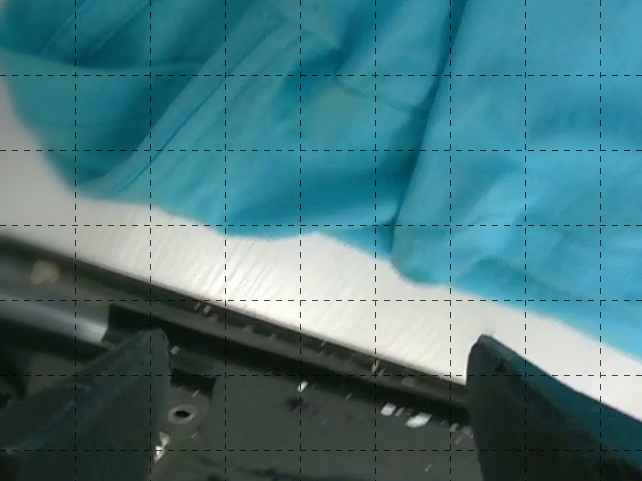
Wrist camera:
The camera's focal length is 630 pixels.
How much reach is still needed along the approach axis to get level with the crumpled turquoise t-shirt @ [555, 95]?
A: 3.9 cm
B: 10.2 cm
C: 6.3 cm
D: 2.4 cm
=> C
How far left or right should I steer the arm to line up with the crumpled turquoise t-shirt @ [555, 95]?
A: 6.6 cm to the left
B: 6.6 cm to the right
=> B
